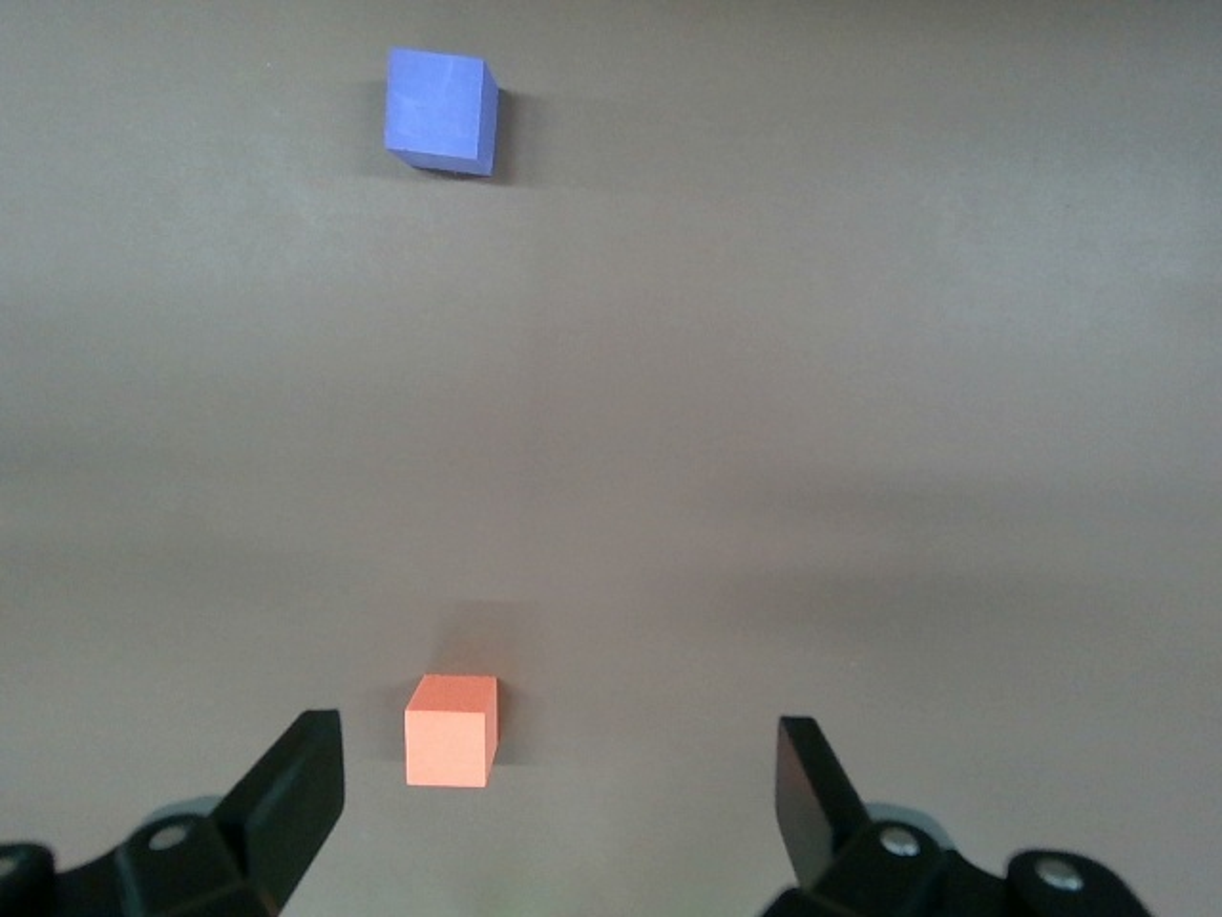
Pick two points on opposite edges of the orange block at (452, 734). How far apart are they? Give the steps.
Real span ≈ 8.5 cm
Opposite edges: (452, 675), (452, 788)
Span in the image = 788 - 675 = 113 px
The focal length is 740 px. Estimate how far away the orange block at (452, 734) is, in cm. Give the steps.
Distance from the camera = focal length × real span / span in the image = 740 × 8.5 / 113 = 55.7 cm
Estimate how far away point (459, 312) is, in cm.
54.9
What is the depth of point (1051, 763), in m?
0.63
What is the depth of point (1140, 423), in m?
0.57
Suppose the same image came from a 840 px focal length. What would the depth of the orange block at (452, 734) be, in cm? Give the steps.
Distance from the camera = focal length × real span / span in the image = 840 × 8.5 / 113 = 63.2 cm
